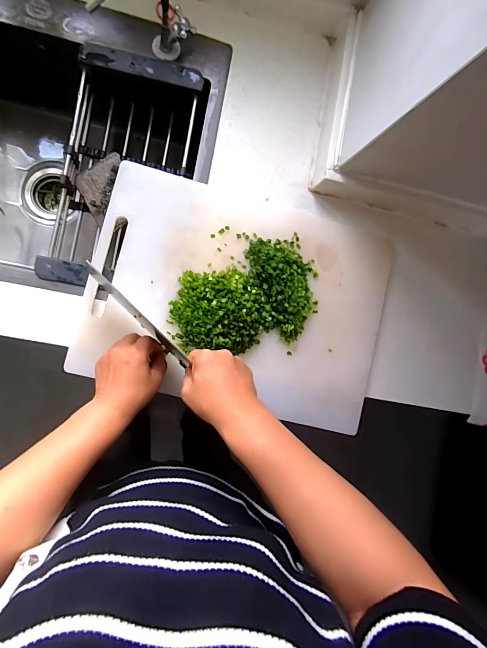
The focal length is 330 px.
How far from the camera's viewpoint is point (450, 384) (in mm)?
600

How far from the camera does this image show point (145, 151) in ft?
1.766

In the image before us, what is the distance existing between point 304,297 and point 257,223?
131mm

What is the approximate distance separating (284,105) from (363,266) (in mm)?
289

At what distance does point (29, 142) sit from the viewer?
89.7 centimetres

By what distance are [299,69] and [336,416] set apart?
563 millimetres

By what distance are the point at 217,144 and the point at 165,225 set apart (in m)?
0.157

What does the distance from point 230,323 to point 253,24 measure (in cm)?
47.7

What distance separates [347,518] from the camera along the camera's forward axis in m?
0.319

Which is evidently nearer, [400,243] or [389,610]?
[389,610]

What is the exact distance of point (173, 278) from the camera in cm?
46.9

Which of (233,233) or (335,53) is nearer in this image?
(233,233)

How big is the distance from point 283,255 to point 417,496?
111.5 centimetres

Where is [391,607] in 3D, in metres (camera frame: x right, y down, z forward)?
(0.113, 0.220, 0.299)

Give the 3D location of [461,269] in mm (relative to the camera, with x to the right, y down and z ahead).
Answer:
(361, -98, 610)

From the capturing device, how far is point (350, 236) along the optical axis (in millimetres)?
547

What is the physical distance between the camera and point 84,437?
34.4 centimetres

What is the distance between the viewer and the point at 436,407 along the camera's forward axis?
1.945 ft

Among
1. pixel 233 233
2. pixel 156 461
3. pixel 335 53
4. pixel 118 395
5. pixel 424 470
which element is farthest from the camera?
pixel 424 470

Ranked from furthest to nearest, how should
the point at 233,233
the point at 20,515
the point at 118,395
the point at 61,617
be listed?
the point at 233,233 → the point at 118,395 → the point at 20,515 → the point at 61,617

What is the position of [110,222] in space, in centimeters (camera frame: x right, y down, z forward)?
(-18.9, -14.5, 44.2)

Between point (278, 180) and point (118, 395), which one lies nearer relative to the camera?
point (118, 395)

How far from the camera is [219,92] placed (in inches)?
19.61
